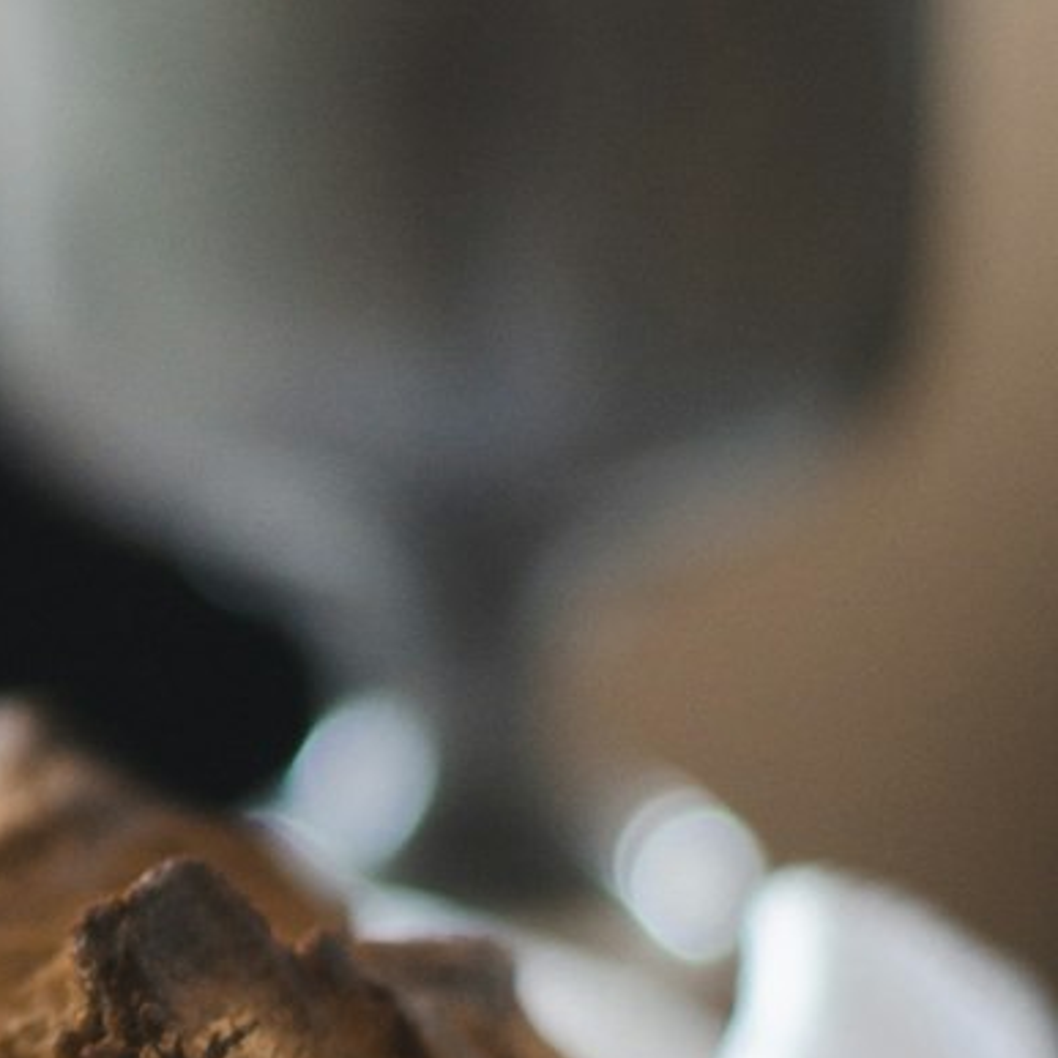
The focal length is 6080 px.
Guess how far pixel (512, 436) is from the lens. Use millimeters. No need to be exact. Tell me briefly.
Depth: 565 mm.
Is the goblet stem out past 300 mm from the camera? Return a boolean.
true
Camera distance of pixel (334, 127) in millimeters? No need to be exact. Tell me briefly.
Roughly 559 mm from the viewpoint.
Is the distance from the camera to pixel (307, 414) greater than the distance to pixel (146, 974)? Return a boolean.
true
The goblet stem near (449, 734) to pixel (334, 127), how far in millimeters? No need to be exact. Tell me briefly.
roughly 62 mm
